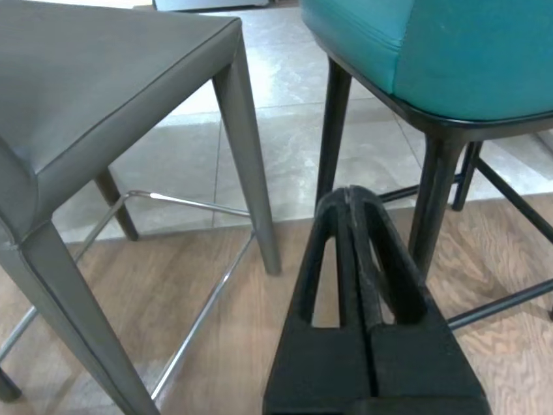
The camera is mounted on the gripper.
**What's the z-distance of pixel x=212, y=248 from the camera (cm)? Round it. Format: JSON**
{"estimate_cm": 105}

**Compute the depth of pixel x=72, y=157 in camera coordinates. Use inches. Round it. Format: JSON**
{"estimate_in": 15}

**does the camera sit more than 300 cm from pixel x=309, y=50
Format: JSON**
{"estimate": false}

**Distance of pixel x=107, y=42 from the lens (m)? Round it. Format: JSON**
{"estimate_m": 0.54}

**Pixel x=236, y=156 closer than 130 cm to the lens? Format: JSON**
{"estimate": true}

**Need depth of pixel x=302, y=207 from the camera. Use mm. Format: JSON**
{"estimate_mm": 1126}

